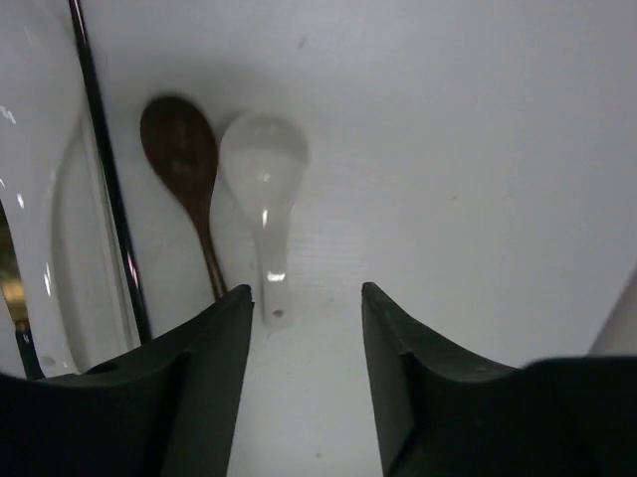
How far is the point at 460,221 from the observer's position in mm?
241

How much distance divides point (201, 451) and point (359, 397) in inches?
9.01

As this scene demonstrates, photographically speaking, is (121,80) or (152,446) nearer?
(152,446)

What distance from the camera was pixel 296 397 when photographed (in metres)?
0.281

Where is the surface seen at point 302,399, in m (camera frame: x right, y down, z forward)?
(-0.013, 0.115, 0.283)

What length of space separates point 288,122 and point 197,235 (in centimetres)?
7.5

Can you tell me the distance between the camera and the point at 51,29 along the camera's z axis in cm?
15.6

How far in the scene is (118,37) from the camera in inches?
6.39

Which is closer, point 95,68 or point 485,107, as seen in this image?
point 95,68

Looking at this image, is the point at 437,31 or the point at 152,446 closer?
the point at 152,446

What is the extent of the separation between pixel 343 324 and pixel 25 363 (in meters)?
0.185

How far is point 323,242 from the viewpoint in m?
0.228

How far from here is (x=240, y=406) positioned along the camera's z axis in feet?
0.896

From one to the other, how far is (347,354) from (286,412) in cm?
6.6

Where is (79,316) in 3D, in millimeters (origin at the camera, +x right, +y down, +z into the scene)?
(-133, 42, 215)

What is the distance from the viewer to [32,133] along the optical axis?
17.1 cm

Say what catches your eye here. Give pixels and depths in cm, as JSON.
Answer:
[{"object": "brown spoon", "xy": [180, 139], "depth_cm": 17.2}, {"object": "small white spoon", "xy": [262, 169], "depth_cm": 20.0}]

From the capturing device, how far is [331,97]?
0.192m
